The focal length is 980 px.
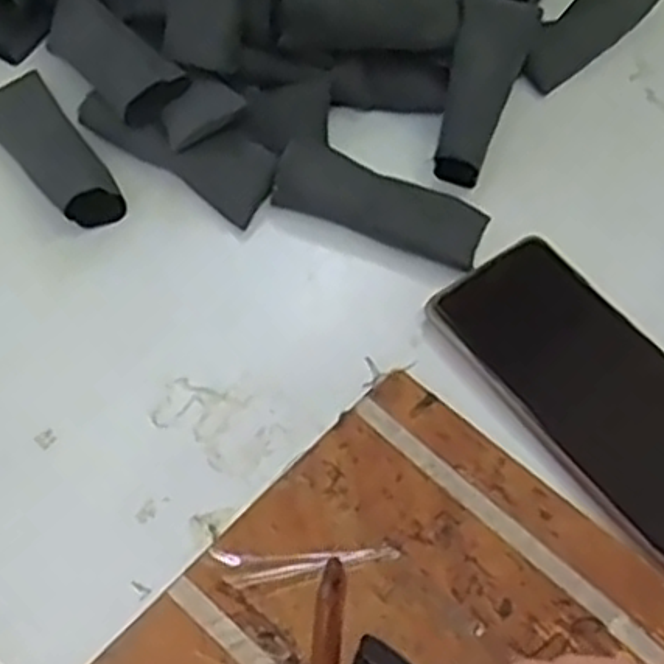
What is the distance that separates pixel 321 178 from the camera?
0.486 m

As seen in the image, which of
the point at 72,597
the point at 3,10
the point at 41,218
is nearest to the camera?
the point at 72,597

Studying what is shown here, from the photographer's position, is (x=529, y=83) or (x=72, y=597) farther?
(x=529, y=83)

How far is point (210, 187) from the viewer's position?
1.590ft

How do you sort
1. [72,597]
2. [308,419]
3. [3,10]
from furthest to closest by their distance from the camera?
[3,10] → [308,419] → [72,597]

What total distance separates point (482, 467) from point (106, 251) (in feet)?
0.676

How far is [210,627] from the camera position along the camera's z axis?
37.0 centimetres

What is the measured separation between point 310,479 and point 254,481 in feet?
0.084

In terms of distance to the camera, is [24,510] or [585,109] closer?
[24,510]

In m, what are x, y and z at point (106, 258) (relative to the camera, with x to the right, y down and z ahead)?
(-0.109, -0.035, 0.469)

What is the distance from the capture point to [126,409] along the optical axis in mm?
428

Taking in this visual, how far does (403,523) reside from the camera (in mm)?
399

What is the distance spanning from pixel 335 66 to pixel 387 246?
0.351ft

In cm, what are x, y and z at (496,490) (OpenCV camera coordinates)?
(6.9, 6.6, 40.9)

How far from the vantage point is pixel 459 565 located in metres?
0.391

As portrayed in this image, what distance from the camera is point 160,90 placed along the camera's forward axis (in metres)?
0.479

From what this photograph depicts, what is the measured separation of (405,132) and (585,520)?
0.773ft

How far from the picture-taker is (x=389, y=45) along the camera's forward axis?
51.0 centimetres

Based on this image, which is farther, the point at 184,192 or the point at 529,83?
the point at 529,83

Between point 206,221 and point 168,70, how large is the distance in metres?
0.076

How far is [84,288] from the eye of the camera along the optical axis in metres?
0.457

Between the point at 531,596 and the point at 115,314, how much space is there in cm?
22.2

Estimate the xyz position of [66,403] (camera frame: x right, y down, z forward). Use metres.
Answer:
(-0.116, 0.031, 0.426)
